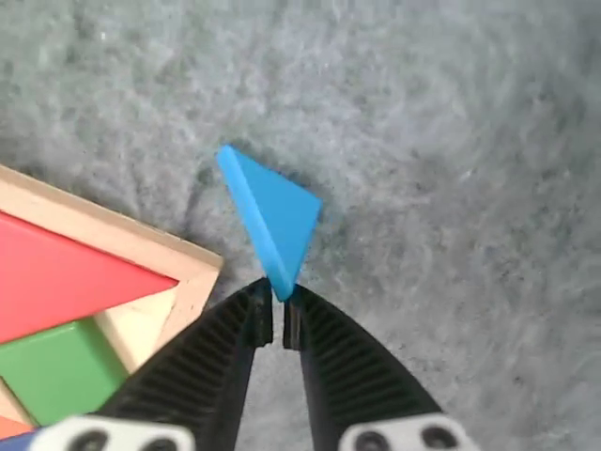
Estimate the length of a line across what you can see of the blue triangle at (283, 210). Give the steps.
Physical size ≈ 2.3 cm
Edges: (245, 227), (315, 197)
Apparent size = √((315 - 245)² + (227 - 197)²) = 76 px
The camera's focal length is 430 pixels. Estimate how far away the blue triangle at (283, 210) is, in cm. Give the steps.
Depth = focal length · physical size / apparent size = 430 · 2.3 / 76 = 13.0 cm
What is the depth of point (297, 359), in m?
0.162
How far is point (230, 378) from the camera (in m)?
0.090
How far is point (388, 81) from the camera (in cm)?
12.7
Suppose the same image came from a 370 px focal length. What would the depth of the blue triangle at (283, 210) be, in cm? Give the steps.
Depth = focal length · physical size / apparent size = 370 · 2.3 / 76 = 11.2 cm
